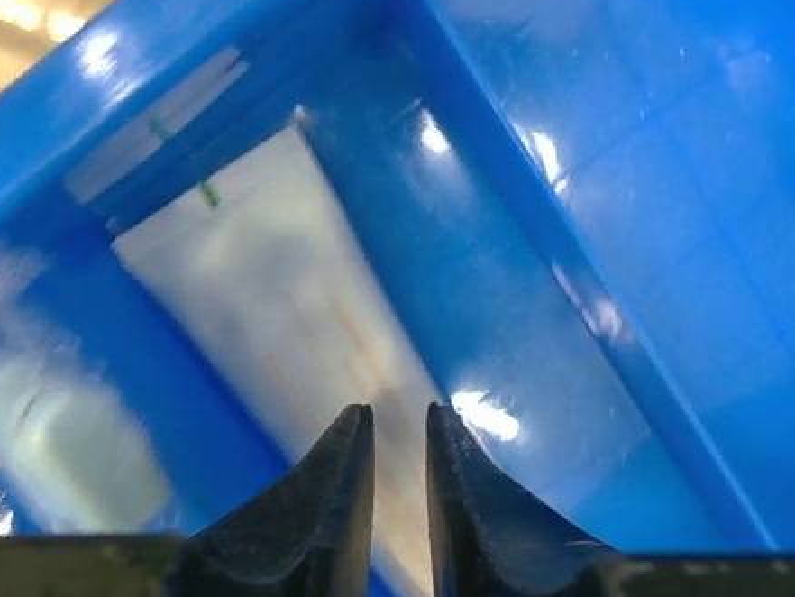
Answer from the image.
To reach the blue bin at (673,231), the hand has to go right.
The approach-axis offset between the TCP and the blue bin is 1.9 inches.
